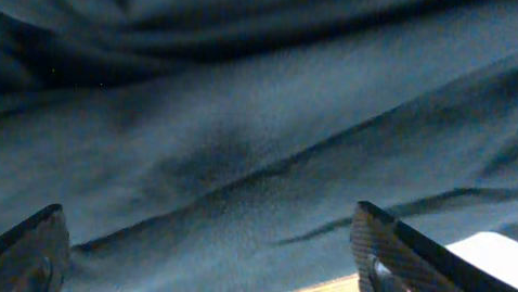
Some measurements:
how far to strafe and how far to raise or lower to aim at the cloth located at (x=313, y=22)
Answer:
right 4 cm / up 4 cm
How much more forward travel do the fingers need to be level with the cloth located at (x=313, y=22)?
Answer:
7 cm
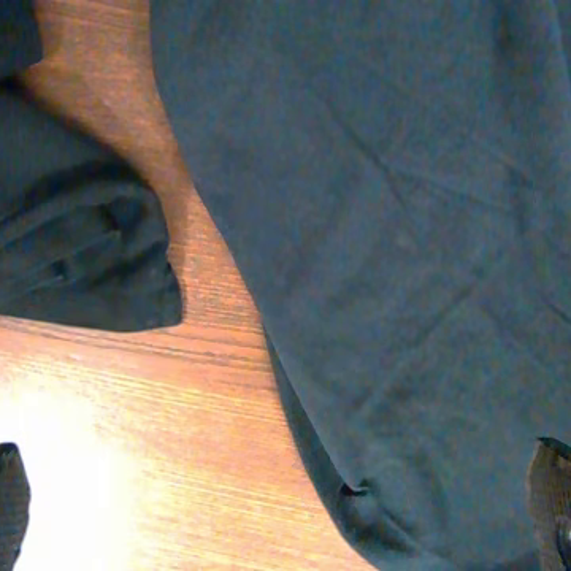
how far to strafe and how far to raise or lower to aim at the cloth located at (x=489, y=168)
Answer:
right 10 cm / up 1 cm
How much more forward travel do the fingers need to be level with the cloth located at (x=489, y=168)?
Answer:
18 cm
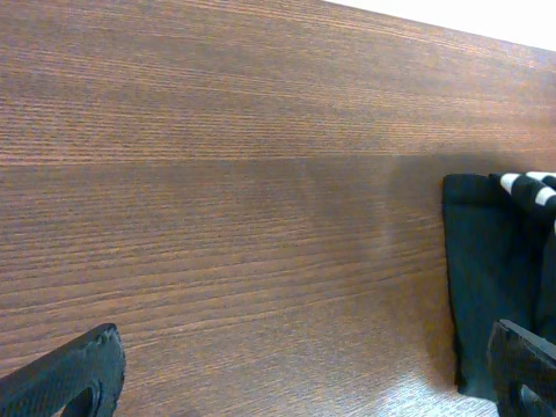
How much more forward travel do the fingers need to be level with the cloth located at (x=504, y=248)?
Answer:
22 cm
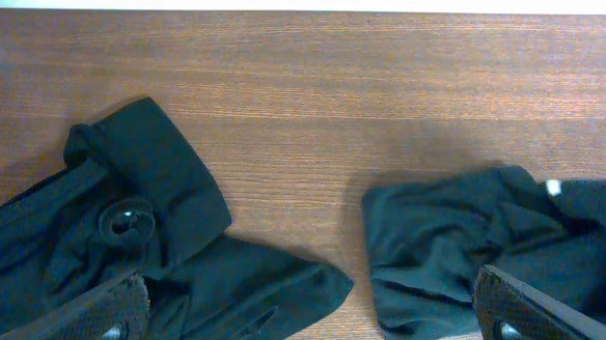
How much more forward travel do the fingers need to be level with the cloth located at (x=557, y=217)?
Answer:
20 cm
